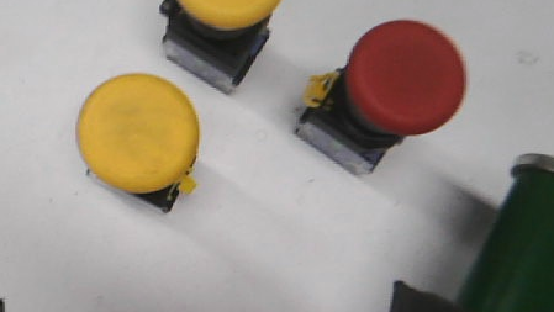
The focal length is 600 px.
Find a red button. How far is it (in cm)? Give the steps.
Pixel: (406, 69)
Edges: (347, 77), (464, 77)
Span in the image = 464 − 347 = 117 px
Actual span ≈ 3.7 cm
Distance from the camera = focal length × actual span / span in the image = 600 × 3.7 / 117 = 19.0 cm
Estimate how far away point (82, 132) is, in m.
0.188
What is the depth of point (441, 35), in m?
0.196
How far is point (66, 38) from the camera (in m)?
0.266
